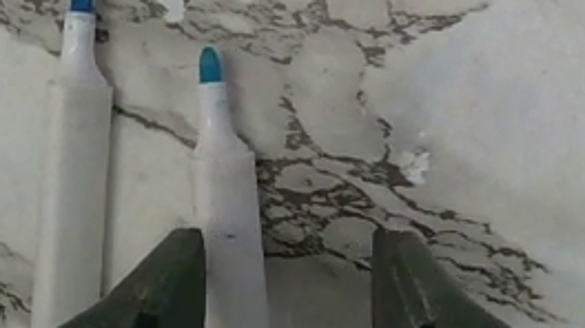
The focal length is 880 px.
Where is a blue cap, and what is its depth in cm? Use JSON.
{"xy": [209, 67], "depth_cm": 16.1}
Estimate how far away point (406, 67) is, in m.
0.159
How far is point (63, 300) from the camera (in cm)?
16.9
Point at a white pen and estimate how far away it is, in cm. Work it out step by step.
Location: (83, 96)
Edge pixels: (45, 155), (107, 159)
Span in pixels = √((107 − 45)² + (159 − 155)²) = 62 px
True span ≈ 1.1 cm
Depth = focal length × true span ÷ span in pixels = 880 × 1.1 ÷ 62 = 15.6 cm
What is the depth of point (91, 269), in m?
0.171
